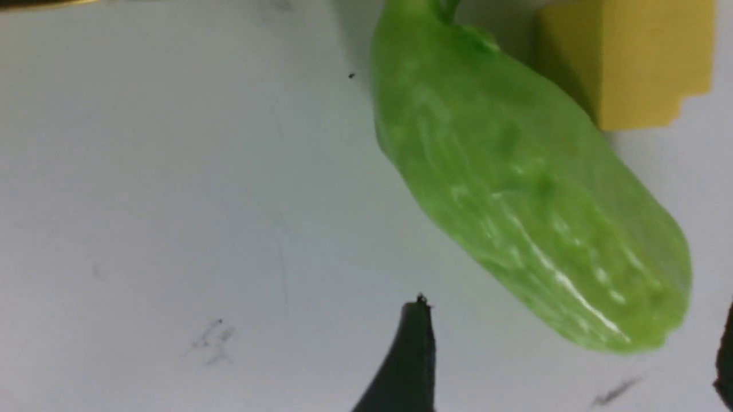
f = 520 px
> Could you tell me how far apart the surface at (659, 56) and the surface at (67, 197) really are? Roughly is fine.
~17 cm
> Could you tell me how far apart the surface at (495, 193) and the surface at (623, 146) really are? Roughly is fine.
~9 cm
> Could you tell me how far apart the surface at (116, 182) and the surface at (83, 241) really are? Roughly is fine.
~2 cm
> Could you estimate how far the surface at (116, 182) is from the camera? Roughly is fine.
~15 cm
